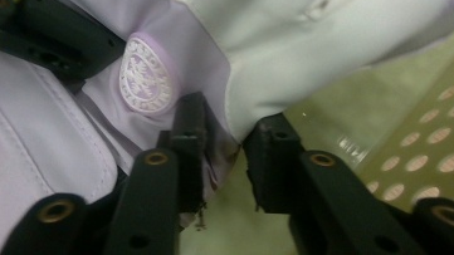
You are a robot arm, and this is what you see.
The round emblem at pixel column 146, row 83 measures 0.016 m across.
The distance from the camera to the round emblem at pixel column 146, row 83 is 0.087 m.
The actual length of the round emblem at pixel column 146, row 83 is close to 0.023 m.
